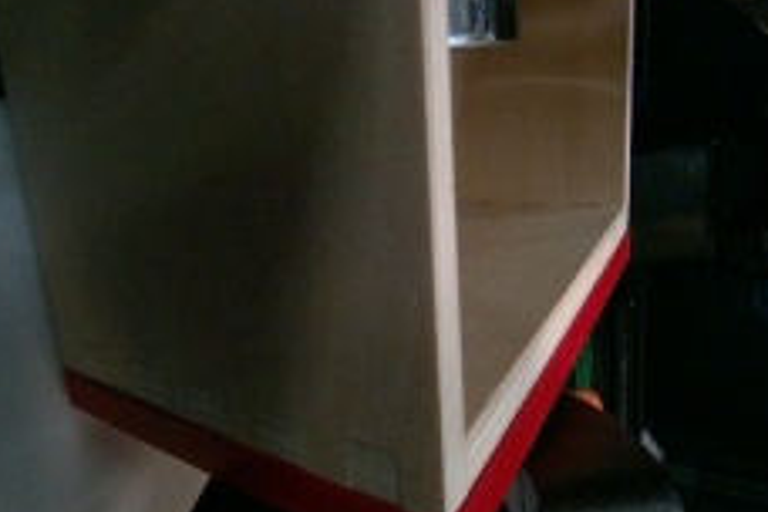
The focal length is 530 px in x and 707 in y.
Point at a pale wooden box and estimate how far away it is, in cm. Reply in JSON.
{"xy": [298, 227], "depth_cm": 6.2}
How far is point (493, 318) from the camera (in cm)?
9.0
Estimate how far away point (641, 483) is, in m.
0.075
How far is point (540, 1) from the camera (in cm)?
12.3
